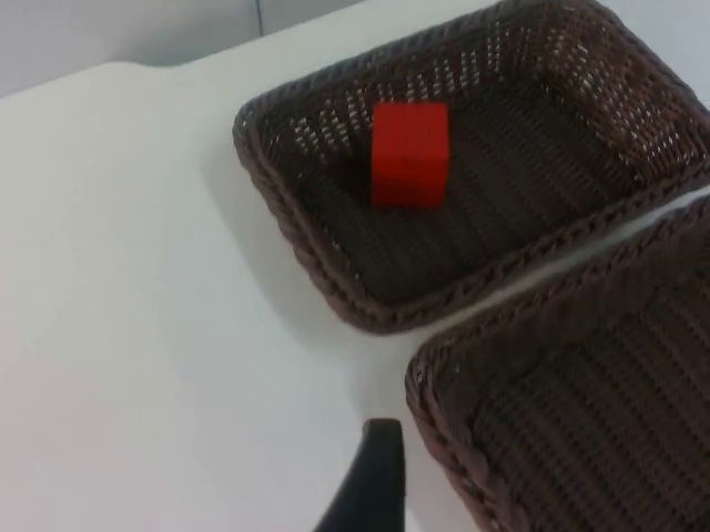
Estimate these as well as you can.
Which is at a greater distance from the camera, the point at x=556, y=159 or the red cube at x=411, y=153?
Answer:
the point at x=556, y=159
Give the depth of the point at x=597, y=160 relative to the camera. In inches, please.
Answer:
19.6 inches
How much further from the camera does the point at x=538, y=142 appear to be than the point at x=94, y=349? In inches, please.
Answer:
2.7 inches
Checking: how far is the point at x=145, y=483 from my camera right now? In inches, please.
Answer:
15.6 inches
